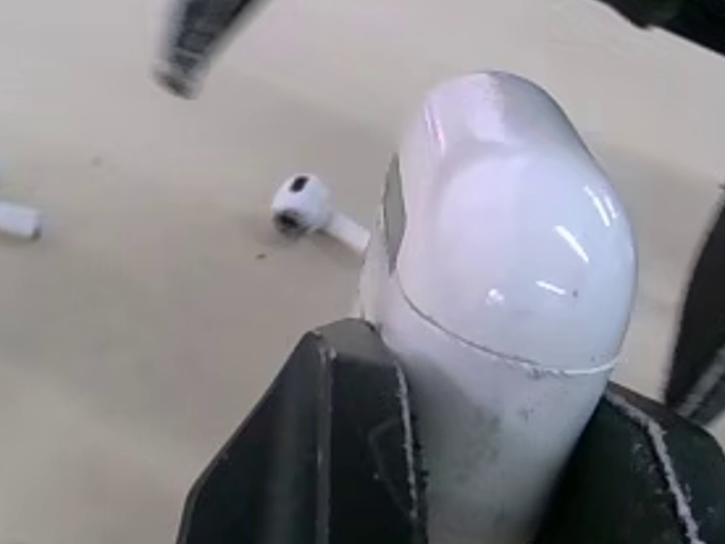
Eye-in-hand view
Compared to pixel (521,174), how much farther from the lens is pixel (227,9)?

Approximately 2.9 cm.

Let me know the depth of pixel (411,484).

Approximately 6.8 cm.

Is distance camera to pixel (187,211) smaller than 40 cm?

Yes.

